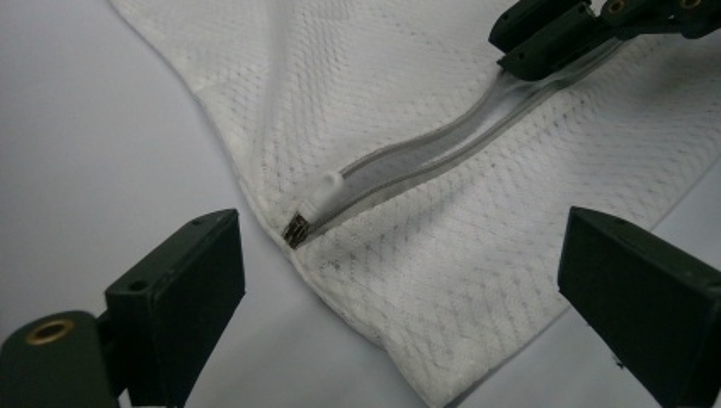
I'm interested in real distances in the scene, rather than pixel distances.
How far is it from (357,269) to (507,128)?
0.320ft

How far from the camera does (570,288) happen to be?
0.089 m

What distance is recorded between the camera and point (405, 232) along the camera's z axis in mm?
140

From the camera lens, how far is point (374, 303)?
0.124 m

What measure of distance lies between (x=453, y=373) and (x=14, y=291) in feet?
0.511

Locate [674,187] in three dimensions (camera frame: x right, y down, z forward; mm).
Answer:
(127, -7, 148)

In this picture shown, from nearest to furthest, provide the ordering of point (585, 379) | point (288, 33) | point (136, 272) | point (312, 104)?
point (136, 272)
point (585, 379)
point (312, 104)
point (288, 33)

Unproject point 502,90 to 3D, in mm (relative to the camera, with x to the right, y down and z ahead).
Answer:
(70, -56, 182)

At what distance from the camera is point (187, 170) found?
0.164 meters

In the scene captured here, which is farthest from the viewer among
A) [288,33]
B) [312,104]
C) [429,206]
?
[288,33]

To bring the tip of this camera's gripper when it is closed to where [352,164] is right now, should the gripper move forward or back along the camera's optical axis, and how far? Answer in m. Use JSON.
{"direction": "forward", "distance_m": 0.039}

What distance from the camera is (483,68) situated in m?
0.197

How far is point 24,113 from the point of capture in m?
0.193

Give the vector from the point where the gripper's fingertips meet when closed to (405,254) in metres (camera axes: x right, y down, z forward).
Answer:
(0.007, 0.011, 0.021)

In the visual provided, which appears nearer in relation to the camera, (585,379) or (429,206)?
(585,379)

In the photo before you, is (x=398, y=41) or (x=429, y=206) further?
(x=398, y=41)

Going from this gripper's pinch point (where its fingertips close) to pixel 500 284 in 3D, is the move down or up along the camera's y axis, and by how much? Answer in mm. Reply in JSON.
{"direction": "down", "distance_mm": 20}

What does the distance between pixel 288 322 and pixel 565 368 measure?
8.7 centimetres

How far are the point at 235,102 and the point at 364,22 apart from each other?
0.322 ft

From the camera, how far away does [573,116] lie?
17.2cm

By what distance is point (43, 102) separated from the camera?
0.650ft

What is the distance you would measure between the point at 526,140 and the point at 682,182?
0.063 metres

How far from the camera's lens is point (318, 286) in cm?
12.7

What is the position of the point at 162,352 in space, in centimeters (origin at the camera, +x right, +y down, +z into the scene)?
(-3.4, 2.6, 6.4)

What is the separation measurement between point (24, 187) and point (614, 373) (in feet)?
0.779

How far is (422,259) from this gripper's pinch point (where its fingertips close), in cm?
2.7

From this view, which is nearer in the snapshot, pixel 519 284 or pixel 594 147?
pixel 519 284
